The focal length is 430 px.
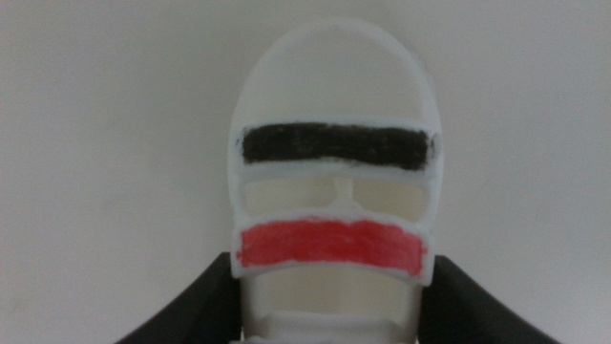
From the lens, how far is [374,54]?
0.341 ft

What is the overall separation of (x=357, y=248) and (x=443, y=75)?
73 millimetres

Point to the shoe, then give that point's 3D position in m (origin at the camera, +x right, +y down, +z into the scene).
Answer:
(333,143), at (0.006, -0.006, 0.094)

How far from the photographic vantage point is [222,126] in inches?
5.87

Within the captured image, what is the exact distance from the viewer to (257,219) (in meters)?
0.097

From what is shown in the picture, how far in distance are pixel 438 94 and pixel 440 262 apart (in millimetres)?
55

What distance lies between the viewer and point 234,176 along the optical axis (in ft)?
0.334

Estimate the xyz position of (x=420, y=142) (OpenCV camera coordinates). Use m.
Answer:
(0.025, -0.006, 0.095)

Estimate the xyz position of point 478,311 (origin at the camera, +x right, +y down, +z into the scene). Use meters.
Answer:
(0.034, 0.028, 0.086)

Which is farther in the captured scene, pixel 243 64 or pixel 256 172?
pixel 243 64

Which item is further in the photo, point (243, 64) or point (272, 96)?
point (243, 64)

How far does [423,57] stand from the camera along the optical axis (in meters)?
0.135

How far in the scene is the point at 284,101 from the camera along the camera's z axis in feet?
0.326

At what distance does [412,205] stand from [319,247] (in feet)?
0.074

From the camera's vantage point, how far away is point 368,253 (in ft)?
0.296

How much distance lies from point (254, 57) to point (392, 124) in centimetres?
6.6

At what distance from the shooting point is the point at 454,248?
0.487 ft

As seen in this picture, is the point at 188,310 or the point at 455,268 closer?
the point at 188,310
